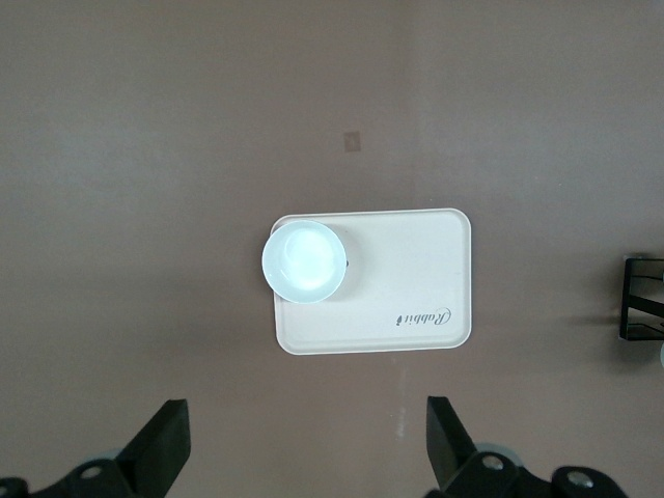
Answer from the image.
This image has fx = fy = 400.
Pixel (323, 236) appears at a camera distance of 59 cm.
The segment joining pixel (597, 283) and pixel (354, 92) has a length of 48 cm.
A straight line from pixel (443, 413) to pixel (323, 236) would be 47 cm long.
